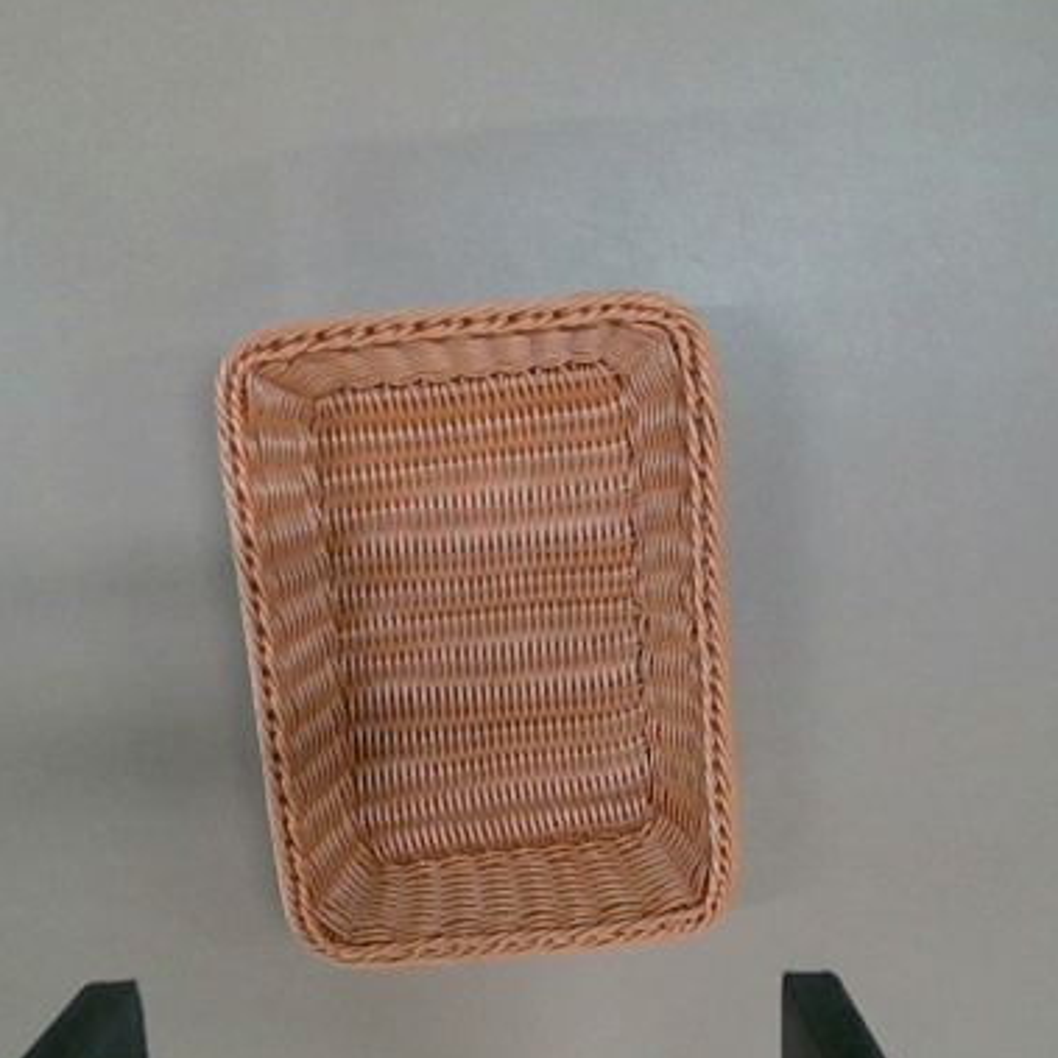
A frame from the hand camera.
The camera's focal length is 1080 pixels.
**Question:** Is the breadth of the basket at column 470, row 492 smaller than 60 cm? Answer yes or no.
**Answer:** Yes.

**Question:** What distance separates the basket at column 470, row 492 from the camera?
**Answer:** It's roughly 59.1 cm from the lens.

